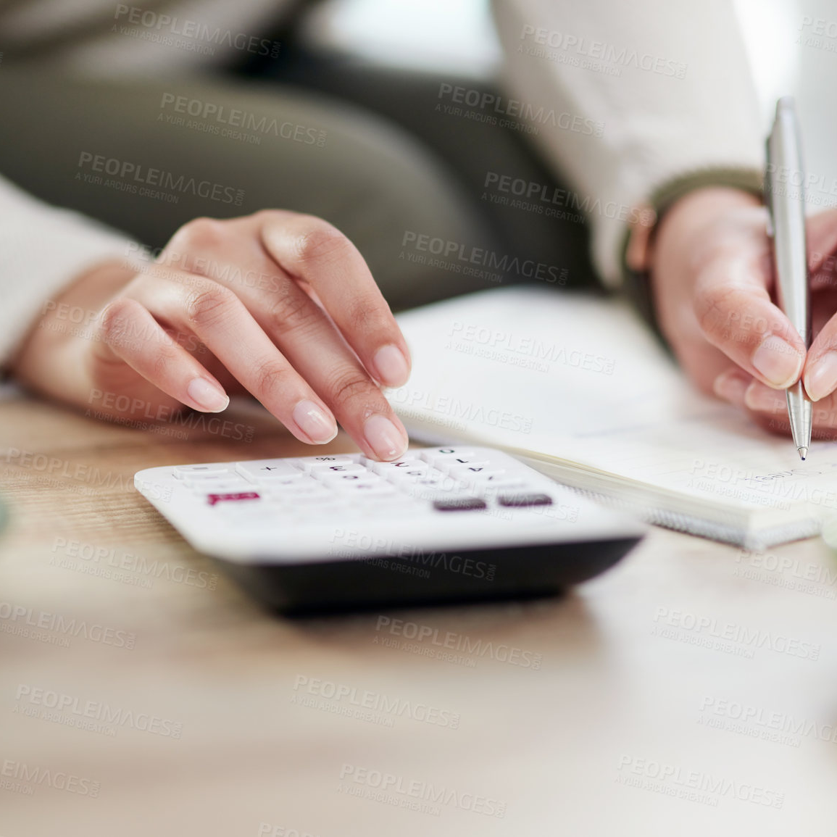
> Let me know the length of the silver pen located at (789, 248). [inches] Roughly is fine.
5
